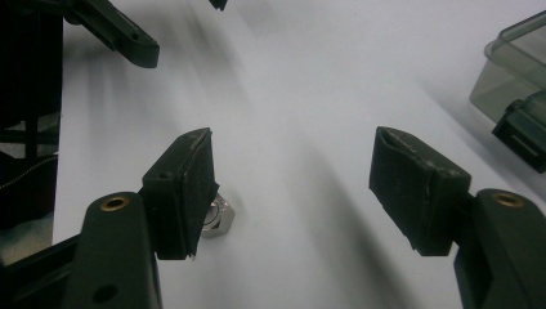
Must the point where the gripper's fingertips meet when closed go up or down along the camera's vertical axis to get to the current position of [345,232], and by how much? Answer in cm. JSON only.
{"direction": "down", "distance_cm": 3.0}

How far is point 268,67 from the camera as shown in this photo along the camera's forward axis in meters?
0.203

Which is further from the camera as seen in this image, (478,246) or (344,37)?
(344,37)

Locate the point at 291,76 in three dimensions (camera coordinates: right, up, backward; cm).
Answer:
(1.3, 5.4, -19.3)

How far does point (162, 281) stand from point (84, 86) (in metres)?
0.196

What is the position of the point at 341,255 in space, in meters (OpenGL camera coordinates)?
(0.032, -0.046, -0.128)

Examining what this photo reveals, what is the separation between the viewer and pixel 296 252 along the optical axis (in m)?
0.133

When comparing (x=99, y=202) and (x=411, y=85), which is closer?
(x=99, y=202)

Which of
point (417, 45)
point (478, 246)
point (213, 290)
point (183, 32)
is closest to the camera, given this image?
point (478, 246)

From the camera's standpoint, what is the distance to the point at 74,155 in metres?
0.202

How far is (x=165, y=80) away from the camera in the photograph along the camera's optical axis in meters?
0.222

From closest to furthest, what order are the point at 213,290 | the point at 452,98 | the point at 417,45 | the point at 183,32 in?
the point at 213,290 → the point at 452,98 → the point at 417,45 → the point at 183,32

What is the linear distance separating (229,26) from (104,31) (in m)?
0.116

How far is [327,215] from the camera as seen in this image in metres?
0.138

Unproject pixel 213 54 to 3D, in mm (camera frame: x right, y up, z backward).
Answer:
(-48, 80, -225)

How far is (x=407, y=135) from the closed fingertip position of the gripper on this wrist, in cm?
4.3

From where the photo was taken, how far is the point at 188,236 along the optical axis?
0.247ft

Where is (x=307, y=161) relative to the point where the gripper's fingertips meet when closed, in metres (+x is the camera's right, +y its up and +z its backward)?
(0.010, 0.002, -0.044)

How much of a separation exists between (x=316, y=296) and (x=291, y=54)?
159 millimetres

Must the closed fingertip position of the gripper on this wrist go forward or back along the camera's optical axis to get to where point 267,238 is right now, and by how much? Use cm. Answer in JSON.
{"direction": "forward", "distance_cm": 2.7}

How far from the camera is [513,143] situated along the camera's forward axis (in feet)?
0.414

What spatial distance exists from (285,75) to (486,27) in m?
0.132

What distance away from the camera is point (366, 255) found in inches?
4.94

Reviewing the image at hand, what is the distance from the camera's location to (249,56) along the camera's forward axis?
214 mm

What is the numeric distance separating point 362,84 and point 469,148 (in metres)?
0.069

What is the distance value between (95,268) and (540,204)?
164 millimetres

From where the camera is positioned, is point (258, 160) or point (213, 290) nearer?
point (213, 290)
